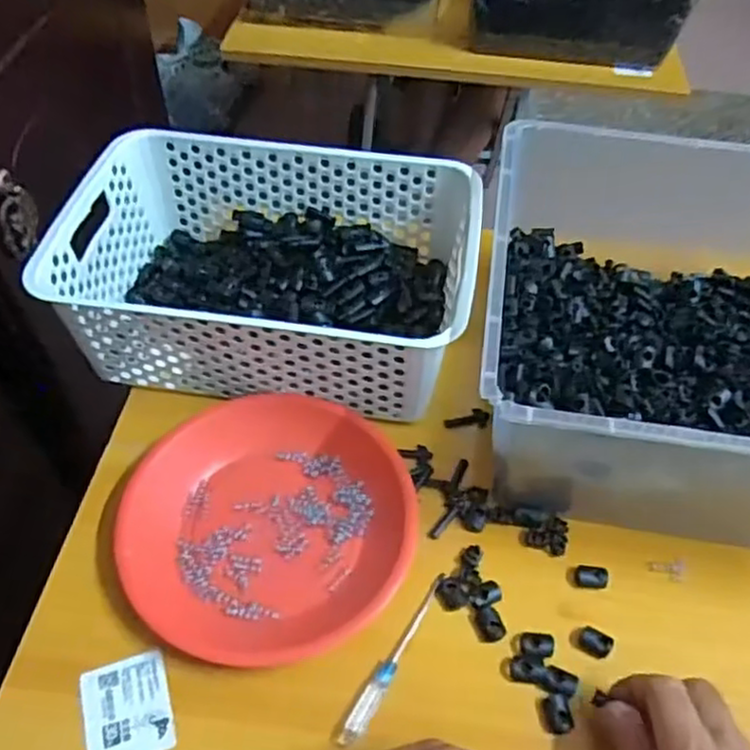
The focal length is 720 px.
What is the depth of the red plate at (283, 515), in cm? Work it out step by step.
Endpoints: (113, 530), (417, 530)
Real size ~ 21.0 cm
Apparent size = 417 - 113 = 304 px
Distance = focal length * real size / apparent size = 720 * 21.0 / 304 = 49.7 cm
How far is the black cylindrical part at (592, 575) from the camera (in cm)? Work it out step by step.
Endpoints: (572, 575), (608, 579)
Real size ~ 2.5 cm
Apparent size = sqrt((608 - 572)**2 + (579 - 575)**2) = 36 px
Distance = focal length * real size / apparent size = 720 * 2.5 / 36 = 50.0 cm
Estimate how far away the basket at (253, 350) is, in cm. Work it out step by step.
Endpoints: (31, 256), (472, 310)
Real size ~ 36.0 cm
Apparent size = sqrt((472 - 31)**2 + (310 - 256)**2) = 444 px
Distance = focal length * real size / apparent size = 720 * 36.0 / 444 = 58.4 cm
